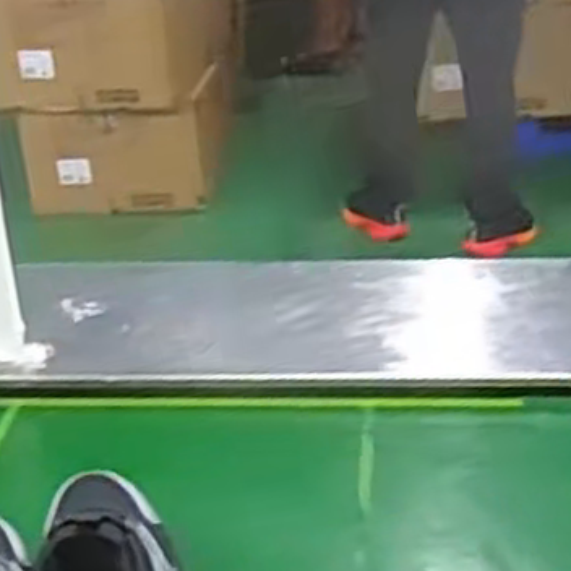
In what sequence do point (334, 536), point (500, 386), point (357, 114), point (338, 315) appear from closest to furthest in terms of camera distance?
point (334, 536) < point (500, 386) < point (338, 315) < point (357, 114)

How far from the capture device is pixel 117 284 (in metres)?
1.25

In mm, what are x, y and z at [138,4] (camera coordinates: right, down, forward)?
(-352, -668, 2863)

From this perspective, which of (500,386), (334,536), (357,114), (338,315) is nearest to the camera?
(334,536)

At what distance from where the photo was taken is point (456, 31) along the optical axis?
8.978 feet

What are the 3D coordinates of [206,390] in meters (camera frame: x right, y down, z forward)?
(-0.075, 0.100, 1.121)

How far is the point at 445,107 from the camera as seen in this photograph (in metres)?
2.82

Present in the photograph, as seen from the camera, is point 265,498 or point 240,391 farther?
point 240,391

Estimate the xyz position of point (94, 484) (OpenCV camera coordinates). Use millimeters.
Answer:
(-146, 152, 885)

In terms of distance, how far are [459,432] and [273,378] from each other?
212 mm

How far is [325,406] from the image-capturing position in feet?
3.55

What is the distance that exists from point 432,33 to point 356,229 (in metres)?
0.52

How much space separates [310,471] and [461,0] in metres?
1.90

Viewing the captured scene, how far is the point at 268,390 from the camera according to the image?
1.13 metres

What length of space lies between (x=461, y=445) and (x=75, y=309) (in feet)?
1.40

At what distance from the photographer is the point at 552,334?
1.15 meters

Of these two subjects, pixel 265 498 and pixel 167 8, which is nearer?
pixel 265 498

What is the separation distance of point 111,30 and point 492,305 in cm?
191.0

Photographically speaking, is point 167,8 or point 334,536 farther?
point 167,8

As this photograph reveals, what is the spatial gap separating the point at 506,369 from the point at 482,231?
181.2cm

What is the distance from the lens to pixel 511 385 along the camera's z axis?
107.5 centimetres

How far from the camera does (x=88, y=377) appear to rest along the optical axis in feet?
3.67

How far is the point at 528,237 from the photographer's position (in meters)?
2.79
